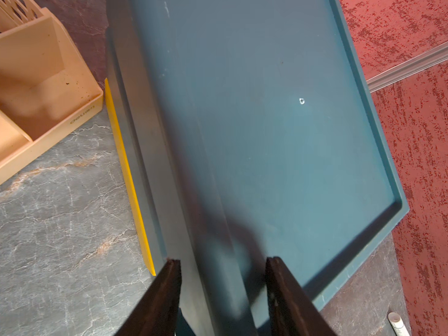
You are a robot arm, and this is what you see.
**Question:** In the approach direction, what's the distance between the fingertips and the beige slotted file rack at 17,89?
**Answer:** 16.7 cm

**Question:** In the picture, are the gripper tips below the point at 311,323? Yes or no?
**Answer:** no

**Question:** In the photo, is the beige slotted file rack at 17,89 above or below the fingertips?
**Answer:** above

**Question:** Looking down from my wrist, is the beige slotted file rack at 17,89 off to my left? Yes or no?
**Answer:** yes

